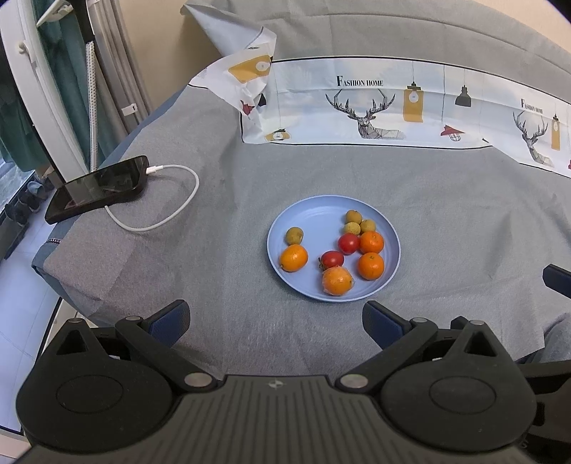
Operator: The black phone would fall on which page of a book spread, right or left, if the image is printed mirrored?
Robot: right
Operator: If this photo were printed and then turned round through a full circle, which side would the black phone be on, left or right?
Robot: left
